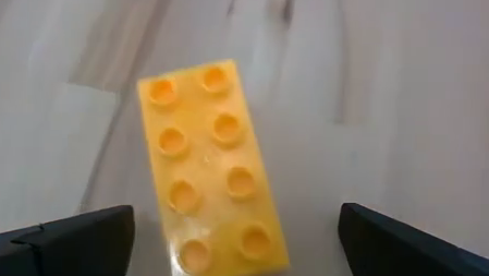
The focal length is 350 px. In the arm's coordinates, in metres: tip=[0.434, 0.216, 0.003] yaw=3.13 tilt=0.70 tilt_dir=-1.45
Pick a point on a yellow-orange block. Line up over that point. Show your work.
Yellow-orange block: at (210, 172)
Going straight down, the gripper lands at: (237, 221)
Offset right in the picture ≈ -0.006 m
Offset up in the picture ≈ 0.011 m
Picture right, in the arm's axes = (cos(yaw), sin(yaw)) = (cos(3.13), sin(3.13)) = (-1.000, 0.012)
Picture up, in the arm's axes = (-sin(yaw), cos(yaw)) = (-0.012, -1.000)
Move = offset right × picture right + offset up × picture up = -0.006 × (-1.000, 0.012) + 0.011 × (-0.012, -1.000) = (0.006, -0.011) m
Goal = tip + move = (0.434, 0.216) + (0.006, -0.011) = (0.440, 0.205) m
Length of the move = √(0.006² + (-0.011)²) = 0.013 m
Lined up already (within 0.02 m)? 0.013 < 0.02, so yes
